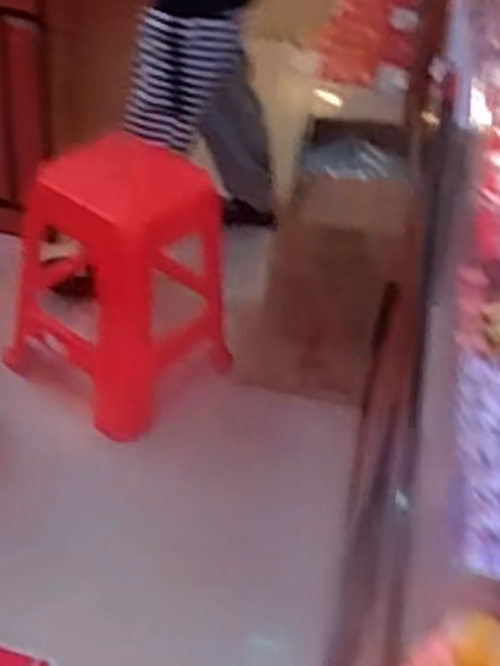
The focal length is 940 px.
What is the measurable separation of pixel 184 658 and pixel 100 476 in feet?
1.363

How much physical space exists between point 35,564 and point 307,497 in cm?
59.9

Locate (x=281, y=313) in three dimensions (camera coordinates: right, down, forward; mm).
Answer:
(69, -40, 2146)

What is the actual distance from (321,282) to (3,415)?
2.459 feet

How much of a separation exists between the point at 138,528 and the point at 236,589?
0.799 ft

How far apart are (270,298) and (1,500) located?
743 mm

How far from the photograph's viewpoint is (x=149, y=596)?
1.920 meters

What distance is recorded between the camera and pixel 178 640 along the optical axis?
1885mm

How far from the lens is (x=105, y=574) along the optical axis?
6.374ft

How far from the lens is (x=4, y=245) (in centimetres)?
244.0

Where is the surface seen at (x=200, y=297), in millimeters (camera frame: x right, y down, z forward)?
(-114, -77, 2148)

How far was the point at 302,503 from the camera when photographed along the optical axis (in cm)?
188.9

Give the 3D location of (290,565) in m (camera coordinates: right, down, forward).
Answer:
(0.082, 0.475, 1.884)

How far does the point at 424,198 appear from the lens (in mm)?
1829

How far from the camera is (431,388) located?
1.335m

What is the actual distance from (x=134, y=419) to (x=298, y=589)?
1.622ft

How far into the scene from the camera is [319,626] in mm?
1824

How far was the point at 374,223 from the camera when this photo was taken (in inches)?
76.70
